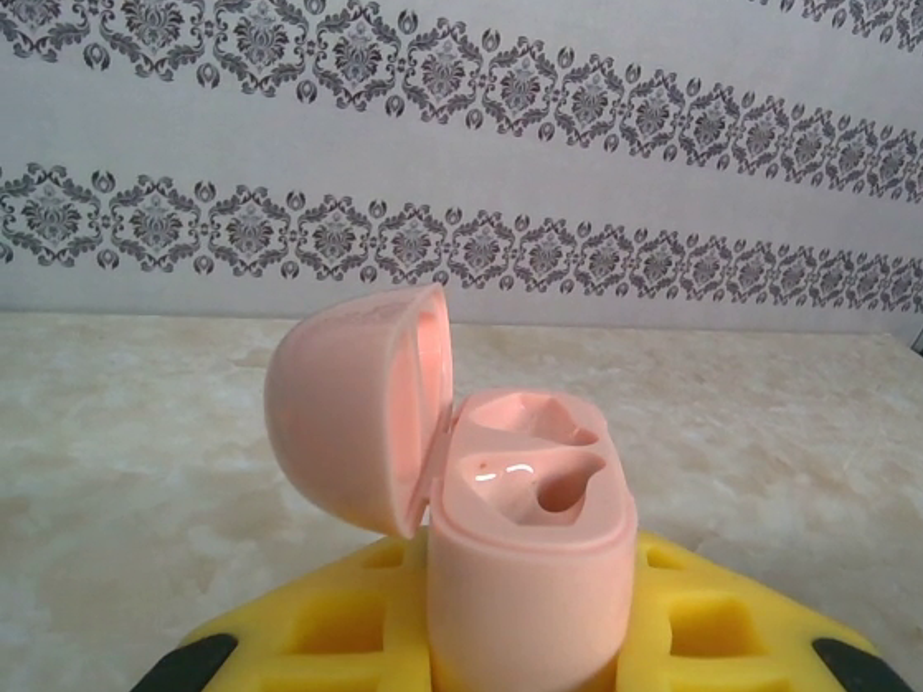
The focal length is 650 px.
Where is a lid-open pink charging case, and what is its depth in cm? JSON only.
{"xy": [519, 474], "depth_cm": 7.4}
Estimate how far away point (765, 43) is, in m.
0.53
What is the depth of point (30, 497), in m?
0.32
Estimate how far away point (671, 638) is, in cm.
6.3
